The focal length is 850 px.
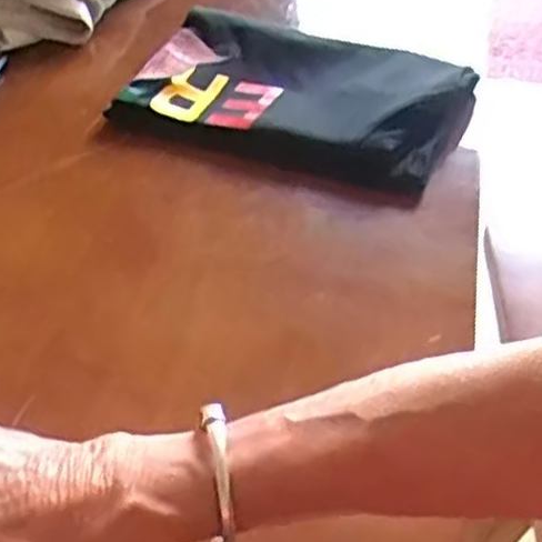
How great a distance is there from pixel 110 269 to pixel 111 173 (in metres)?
0.095

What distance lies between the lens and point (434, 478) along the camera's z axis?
314 mm

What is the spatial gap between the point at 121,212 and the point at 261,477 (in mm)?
290

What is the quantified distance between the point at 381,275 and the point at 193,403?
144mm

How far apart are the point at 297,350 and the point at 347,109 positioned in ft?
0.734

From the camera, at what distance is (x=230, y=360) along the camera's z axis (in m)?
0.465

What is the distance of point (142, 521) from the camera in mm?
301

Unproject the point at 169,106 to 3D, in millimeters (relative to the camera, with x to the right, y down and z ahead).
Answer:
(-77, -124, 635)

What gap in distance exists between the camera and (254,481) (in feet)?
1.013

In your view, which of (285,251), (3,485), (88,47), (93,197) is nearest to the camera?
(3,485)

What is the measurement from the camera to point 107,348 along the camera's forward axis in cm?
47.6

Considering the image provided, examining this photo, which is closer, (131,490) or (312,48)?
(131,490)

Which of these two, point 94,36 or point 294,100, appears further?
point 94,36

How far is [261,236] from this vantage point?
20.92 inches

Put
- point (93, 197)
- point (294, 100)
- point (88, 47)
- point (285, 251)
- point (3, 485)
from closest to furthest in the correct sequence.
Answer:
point (3, 485) → point (285, 251) → point (93, 197) → point (294, 100) → point (88, 47)

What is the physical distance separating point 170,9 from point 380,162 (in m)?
0.361

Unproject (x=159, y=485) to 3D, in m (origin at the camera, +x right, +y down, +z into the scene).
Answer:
(-0.039, 0.075, 0.304)

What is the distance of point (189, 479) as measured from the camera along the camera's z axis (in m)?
0.307

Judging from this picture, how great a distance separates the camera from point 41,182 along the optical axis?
57.7cm

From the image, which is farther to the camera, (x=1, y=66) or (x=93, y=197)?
(x=1, y=66)

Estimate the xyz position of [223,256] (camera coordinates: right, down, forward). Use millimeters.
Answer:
(-29, -9, 524)

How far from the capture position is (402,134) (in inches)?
22.86
